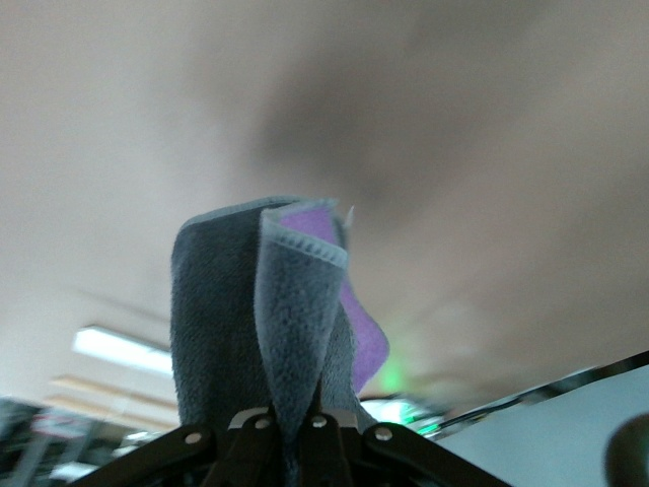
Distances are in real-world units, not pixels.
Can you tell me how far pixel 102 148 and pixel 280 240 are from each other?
0.398 meters

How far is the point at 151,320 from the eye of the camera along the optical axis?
27.68 inches

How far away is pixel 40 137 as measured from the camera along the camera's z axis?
0.428 m

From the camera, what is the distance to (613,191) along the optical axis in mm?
424

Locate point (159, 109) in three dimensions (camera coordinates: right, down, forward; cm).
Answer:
(-16.8, -13.7, 39.2)

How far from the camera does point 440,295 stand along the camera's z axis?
580 millimetres

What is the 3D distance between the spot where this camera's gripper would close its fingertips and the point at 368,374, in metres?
0.039

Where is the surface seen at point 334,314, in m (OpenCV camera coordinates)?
(0.002, 0.024, 0.138)

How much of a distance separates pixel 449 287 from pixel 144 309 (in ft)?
1.676

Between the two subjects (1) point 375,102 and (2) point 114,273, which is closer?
(1) point 375,102

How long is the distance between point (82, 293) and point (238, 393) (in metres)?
0.636

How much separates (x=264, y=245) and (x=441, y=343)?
618 millimetres

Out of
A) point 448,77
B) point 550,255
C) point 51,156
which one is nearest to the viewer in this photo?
point 448,77

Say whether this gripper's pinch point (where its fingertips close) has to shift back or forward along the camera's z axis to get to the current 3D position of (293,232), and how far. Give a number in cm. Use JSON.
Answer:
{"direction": "back", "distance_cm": 3.2}

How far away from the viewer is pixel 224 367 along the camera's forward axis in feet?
0.503

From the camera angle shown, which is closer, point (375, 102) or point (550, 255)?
point (375, 102)

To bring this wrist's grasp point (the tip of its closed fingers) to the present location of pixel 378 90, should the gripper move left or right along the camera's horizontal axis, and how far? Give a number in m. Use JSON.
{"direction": "right", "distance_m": 0.058}

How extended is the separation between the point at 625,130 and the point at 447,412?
742 mm

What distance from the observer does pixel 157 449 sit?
0.342 ft

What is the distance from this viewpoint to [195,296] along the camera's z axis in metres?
0.163

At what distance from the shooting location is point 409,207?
46.5cm

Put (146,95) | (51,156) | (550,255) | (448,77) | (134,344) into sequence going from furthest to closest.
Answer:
1. (134,344)
2. (550,255)
3. (51,156)
4. (146,95)
5. (448,77)

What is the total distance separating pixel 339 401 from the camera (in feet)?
0.521

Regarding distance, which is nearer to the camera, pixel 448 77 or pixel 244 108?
pixel 448 77

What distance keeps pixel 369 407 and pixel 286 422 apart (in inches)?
33.66

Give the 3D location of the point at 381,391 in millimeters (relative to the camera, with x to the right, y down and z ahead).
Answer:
(121, 322, 865)

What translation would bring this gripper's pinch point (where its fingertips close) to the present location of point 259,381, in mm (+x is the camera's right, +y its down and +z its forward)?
(-16, -7, -12)
